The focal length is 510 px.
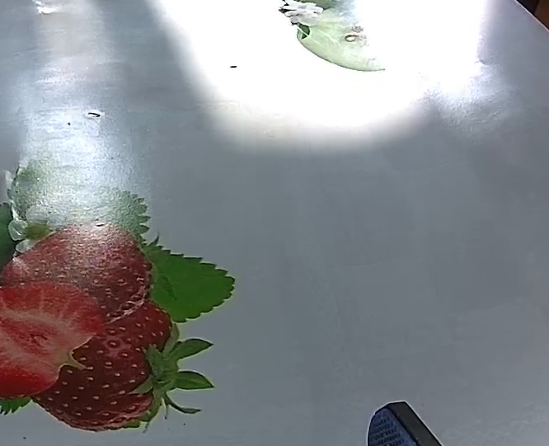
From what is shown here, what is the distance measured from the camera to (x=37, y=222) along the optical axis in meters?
0.134

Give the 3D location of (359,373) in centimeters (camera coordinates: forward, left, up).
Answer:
(12.3, -2.3, -3.7)

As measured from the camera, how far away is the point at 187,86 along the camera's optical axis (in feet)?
0.607

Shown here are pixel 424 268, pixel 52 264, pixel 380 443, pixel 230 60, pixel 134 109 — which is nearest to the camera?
pixel 380 443

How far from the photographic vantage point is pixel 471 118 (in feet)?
0.606

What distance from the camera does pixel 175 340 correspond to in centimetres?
12.0

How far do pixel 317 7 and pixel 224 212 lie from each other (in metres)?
0.147

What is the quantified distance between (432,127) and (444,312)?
7.9cm

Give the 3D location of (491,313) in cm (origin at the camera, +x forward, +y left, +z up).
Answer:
(14.0, -6.6, -2.5)

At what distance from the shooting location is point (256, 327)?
12.6 cm

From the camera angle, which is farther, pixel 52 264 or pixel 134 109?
pixel 134 109

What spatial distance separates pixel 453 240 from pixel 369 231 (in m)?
0.029

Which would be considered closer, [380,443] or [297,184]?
[380,443]

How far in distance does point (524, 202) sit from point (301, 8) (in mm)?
146

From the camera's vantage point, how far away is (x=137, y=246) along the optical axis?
0.135 meters

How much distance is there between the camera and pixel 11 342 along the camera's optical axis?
11.0 centimetres

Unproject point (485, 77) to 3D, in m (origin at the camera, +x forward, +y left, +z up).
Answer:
(0.189, -0.088, 0.059)

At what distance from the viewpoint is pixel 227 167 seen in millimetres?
161

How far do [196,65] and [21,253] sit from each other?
0.107 m

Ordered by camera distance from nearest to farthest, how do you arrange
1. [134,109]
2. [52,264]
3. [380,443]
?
[380,443] < [52,264] < [134,109]

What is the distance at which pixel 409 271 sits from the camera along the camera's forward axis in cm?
14.6

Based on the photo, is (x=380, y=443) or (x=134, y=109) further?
(x=134, y=109)

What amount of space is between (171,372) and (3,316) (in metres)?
0.046
